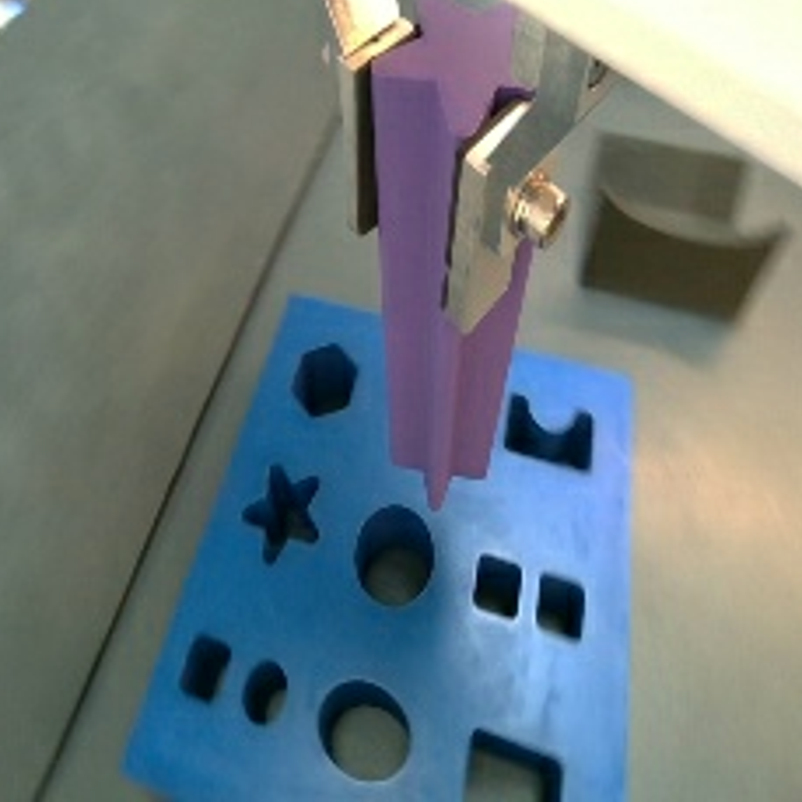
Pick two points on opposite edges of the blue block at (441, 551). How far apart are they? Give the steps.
Physical size: about 23.2 cm
Edges: (201, 551), (628, 551)
Size in the image = 628 - 201 = 427 px
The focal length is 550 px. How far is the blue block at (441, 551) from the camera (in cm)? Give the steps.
Depth = focal length * physical size / size in the image = 550 * 23.2 / 427 = 29.9 cm
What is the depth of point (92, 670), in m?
0.32
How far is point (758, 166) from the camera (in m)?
0.48
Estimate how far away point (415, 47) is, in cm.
13.3
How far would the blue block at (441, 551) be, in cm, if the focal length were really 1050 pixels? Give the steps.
Depth = focal length * physical size / size in the image = 1050 * 23.2 / 427 = 57.0 cm
